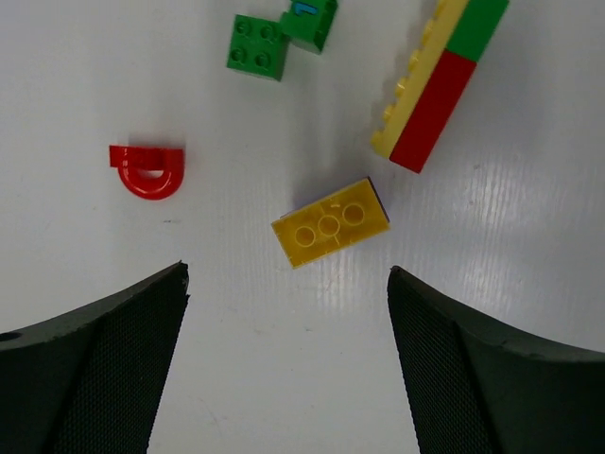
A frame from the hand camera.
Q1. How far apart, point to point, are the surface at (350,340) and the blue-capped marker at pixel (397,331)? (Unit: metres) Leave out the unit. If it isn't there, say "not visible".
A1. not visible

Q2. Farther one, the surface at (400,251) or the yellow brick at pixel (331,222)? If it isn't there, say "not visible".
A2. surface at (400,251)

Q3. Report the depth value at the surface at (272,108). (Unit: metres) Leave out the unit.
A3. 0.248

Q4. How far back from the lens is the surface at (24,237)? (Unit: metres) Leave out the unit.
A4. 0.320

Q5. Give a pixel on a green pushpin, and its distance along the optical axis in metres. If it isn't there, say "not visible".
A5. not visible

